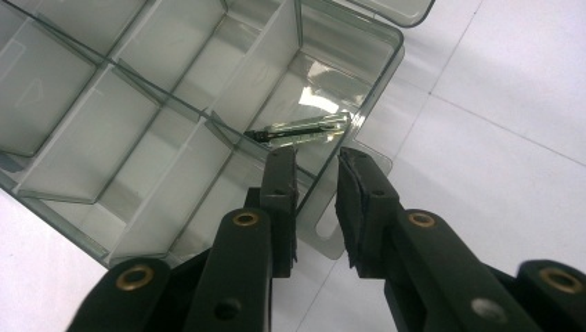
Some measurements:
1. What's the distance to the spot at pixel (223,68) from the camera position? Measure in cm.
16.0
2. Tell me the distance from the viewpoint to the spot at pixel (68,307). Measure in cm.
14.4
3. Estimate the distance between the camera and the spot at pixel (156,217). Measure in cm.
11.7
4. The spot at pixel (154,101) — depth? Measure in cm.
15.2
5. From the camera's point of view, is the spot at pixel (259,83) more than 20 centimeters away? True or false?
False.
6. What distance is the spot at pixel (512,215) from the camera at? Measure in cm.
13.2
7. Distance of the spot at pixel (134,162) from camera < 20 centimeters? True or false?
True.
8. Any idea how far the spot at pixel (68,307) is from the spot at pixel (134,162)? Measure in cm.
7.6
